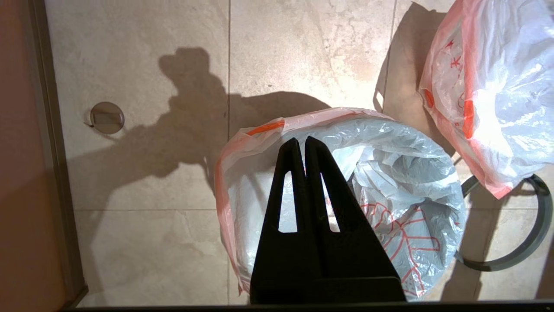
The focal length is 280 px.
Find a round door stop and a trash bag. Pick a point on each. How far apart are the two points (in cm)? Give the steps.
Round door stop: pixel (106, 114), depth ≈ 52.9 cm
Trash bag: pixel (401, 205), depth ≈ 37.4 cm
Gap in the image plane ≈ 50.6 cm
Depth gap = 52.9 - 37.4 = 15.5 cm
Distance = sqrt(gap in the image plane^2 + depth gap^2) = sqrt(50.6^2 + 15.5^2) = 52.9 cm
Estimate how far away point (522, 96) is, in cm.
33.6
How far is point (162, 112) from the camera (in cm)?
53.6
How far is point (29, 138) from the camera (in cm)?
46.0
